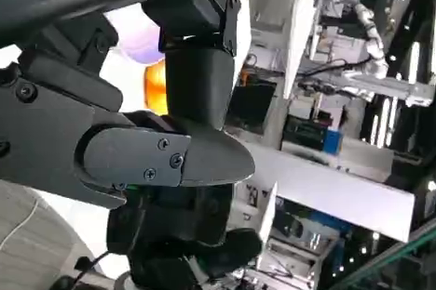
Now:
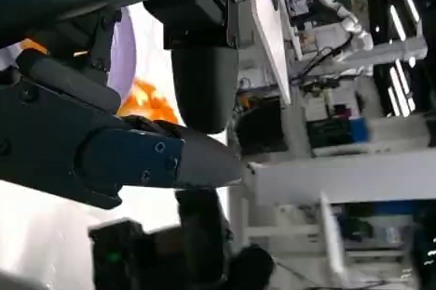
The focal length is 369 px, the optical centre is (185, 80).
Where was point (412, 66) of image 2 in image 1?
[407, 106]
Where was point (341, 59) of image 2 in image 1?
[349, 75]
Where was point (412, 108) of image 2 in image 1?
[387, 142]
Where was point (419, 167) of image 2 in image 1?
[369, 198]
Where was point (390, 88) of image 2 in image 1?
[377, 116]
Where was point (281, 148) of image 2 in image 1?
[258, 131]
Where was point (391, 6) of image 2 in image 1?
[416, 43]
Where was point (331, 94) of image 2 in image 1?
[321, 98]
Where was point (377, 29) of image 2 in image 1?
[393, 58]
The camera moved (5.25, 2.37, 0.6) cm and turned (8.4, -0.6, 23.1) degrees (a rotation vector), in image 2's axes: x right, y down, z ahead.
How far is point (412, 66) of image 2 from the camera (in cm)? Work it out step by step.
In image 1: (407, 106)
Lens distortion: small
With the camera's turn undone = (407, 106) rotated by (-8.4, 0.6, -23.1) degrees = (416, 68)
Shift in x = 416 - 412 = 4 px, too small to triangulate
Depth ≈ 453.8 cm
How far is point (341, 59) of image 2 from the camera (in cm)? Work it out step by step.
In image 1: (349, 75)
Lens distortion: small
With the camera's turn undone = (349, 75) rotated by (-8.4, 0.6, -23.1) degrees = (348, 63)
Shift in x = 348 - 341 = 7 px, too small to triangulate
Depth ≈ 238.9 cm
